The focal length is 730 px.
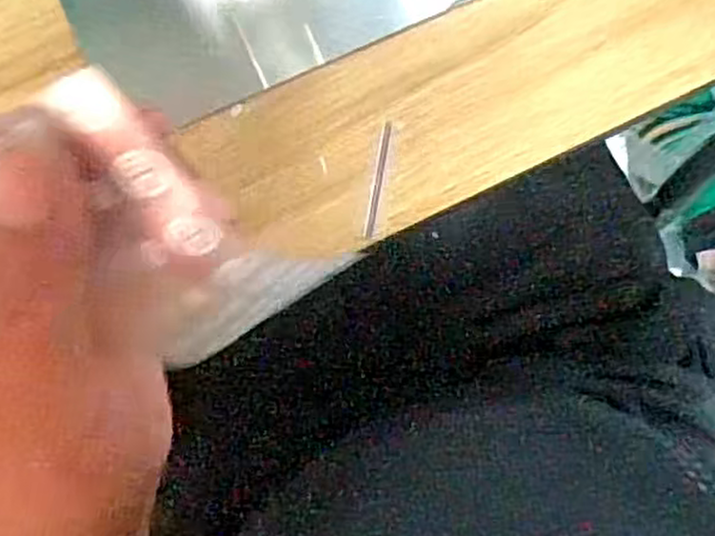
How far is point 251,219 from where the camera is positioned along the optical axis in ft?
0.84

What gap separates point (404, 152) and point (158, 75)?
0.12 m

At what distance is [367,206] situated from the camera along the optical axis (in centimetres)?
26.3

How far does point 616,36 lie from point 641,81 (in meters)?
0.02

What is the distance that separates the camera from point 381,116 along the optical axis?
0.26 metres

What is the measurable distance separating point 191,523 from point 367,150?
188mm

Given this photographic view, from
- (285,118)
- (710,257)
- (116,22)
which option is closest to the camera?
(285,118)

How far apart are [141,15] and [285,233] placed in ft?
0.37

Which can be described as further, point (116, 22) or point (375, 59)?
point (116, 22)

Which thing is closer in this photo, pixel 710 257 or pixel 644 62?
pixel 644 62

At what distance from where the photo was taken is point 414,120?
0.26 metres

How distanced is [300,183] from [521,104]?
0.281ft

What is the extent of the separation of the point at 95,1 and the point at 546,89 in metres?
0.17

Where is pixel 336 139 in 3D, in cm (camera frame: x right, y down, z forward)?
(-0.7, -4.7, 26.2)

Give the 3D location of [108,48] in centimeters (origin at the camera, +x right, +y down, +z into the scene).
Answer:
(-9.9, -8.7, 29.0)

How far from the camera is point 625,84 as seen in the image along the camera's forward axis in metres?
0.27

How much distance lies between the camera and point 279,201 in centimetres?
25.8

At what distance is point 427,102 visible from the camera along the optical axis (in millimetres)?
262

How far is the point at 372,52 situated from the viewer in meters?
0.26

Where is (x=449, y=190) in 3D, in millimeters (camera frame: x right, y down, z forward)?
(34, -28, 264)

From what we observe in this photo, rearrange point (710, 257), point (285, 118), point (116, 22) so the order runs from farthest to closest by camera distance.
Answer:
1. point (710, 257)
2. point (116, 22)
3. point (285, 118)

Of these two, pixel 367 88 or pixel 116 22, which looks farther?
pixel 116 22

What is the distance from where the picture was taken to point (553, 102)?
0.27 metres
